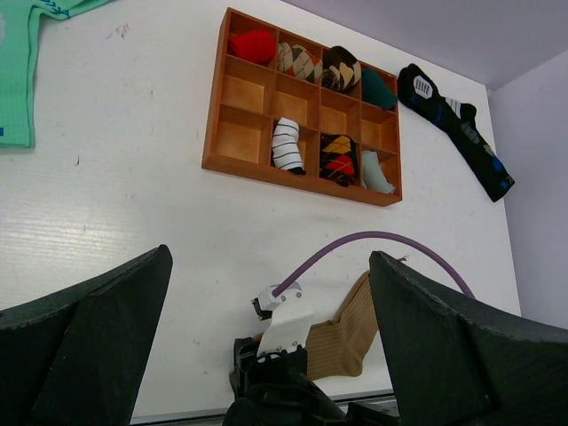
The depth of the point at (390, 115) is 65.9 cm.
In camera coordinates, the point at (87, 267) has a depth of 42.6 cm.
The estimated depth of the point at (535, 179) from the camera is 79.8 cm.
